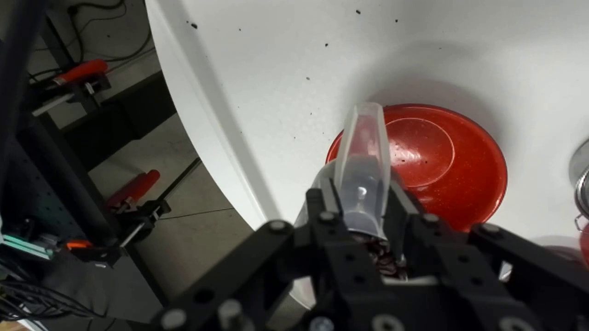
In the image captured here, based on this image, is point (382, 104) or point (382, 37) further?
point (382, 104)

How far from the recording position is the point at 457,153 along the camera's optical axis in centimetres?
33.9

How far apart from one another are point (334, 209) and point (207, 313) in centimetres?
6.9

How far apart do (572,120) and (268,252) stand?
0.330 meters

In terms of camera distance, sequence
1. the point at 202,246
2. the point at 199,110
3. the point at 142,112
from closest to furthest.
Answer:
the point at 199,110 → the point at 142,112 → the point at 202,246

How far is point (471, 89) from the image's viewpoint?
0.314 metres

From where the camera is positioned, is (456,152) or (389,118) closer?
(389,118)

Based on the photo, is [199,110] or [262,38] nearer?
[262,38]

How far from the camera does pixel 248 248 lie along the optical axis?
10.9 centimetres

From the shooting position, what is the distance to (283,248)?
112 mm

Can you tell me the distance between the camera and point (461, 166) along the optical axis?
34.1 centimetres

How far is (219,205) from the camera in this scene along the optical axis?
1685mm

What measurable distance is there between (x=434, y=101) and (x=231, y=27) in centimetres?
21.9

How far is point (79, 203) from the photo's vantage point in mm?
450

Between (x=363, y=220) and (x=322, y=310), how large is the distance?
0.077m

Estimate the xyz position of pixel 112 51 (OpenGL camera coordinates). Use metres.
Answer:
(-0.710, 0.447, -1.320)

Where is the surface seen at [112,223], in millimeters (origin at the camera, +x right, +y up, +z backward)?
(-250, -79, -462)

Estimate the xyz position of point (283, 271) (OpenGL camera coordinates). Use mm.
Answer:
(-4, -37, -119)

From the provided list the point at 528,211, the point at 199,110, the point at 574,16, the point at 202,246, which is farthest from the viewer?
the point at 202,246

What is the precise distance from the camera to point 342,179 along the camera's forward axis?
160 mm

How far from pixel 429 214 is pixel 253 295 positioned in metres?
0.075

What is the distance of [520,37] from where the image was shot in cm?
28.1

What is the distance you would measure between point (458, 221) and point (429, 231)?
0.254m
